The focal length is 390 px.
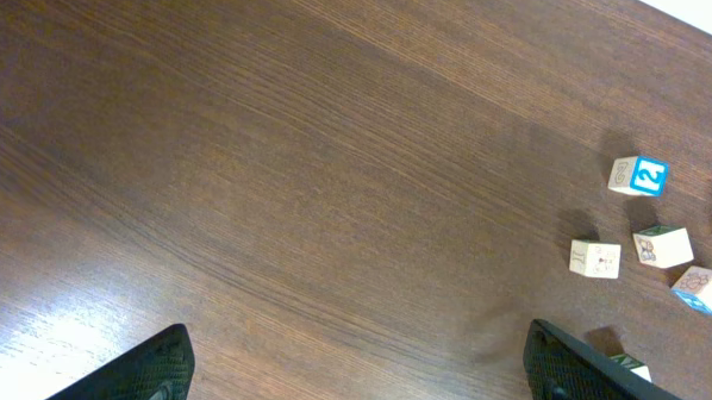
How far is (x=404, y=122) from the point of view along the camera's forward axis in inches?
14.59

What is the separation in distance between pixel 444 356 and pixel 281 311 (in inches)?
6.53

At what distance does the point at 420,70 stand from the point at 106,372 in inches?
13.96

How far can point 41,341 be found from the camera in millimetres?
376

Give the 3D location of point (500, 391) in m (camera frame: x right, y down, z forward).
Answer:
(0.143, 0.190, 0.375)

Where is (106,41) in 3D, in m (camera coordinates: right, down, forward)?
(-0.238, -0.152, 0.372)

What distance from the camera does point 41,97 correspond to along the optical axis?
37.3cm

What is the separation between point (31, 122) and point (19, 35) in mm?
82

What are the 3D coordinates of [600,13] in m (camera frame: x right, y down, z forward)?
(0.235, -0.179, 0.367)

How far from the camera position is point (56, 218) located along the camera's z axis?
374 mm

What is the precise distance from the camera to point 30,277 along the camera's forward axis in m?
0.375

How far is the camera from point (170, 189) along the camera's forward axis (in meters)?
0.373

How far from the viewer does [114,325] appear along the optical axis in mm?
375

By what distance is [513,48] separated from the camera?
0.368 m

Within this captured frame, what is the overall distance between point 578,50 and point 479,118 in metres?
0.116

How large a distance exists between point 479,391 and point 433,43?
342 mm

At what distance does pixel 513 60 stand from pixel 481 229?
6.50 inches

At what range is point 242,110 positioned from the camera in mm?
372
